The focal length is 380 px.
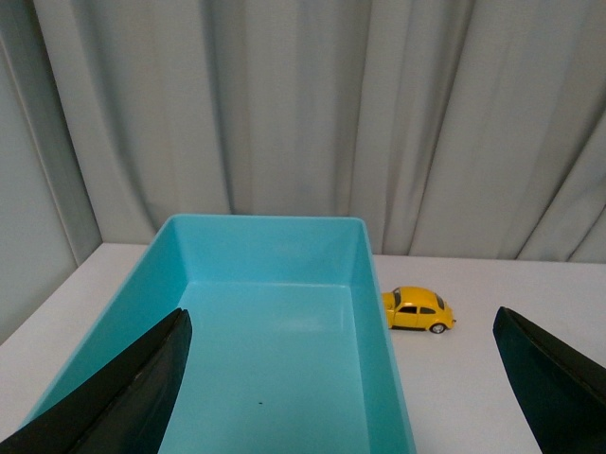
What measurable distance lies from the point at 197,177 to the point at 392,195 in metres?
0.270

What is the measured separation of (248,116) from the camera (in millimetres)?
478

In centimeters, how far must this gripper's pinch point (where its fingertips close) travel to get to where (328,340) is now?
34.2

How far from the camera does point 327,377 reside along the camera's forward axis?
15.08 inches

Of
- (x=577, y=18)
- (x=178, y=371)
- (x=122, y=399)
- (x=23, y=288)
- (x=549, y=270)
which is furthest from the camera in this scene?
(x=549, y=270)

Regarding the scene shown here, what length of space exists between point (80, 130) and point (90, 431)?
1.727 ft

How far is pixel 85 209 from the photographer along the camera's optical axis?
554 millimetres

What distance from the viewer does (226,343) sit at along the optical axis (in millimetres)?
422

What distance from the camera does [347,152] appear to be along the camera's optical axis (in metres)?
0.500

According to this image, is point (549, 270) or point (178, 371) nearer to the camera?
point (178, 371)

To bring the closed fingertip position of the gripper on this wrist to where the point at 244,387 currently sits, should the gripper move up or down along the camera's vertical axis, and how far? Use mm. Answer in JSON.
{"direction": "down", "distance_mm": 132}

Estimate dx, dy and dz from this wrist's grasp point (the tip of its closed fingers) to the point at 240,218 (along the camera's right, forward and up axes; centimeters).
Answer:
(-8.6, 36.4, 3.9)

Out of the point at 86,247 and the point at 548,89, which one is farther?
the point at 86,247

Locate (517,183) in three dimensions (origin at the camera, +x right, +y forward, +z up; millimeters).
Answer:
(284, 496, 65)

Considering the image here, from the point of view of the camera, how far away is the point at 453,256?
58.5 centimetres

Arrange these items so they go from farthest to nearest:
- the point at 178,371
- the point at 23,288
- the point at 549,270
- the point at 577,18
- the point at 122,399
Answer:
the point at 549,270 > the point at 23,288 > the point at 577,18 > the point at 178,371 > the point at 122,399

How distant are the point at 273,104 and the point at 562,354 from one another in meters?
0.423

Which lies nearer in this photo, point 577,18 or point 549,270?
point 577,18

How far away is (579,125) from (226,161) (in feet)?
1.488

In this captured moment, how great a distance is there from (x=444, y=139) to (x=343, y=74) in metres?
0.150

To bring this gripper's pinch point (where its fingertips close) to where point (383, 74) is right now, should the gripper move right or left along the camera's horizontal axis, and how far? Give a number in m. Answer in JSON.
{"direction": "right", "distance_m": 0.082}

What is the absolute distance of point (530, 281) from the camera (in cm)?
53.7

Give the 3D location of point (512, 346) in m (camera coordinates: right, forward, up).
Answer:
(0.052, 0.093, -0.028)

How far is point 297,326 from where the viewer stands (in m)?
0.445

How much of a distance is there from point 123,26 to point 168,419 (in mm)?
480

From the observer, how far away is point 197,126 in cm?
47.3

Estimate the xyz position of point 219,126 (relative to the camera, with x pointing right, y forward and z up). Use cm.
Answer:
(-10.6, 47.8, 13.5)
